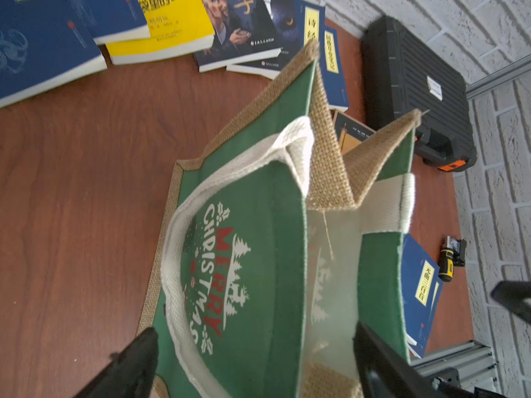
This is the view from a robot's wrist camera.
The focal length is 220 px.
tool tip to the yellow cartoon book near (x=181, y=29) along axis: 12.2in.
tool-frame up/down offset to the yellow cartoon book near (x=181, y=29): Up by 5.9in.
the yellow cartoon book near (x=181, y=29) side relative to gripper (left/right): Left.
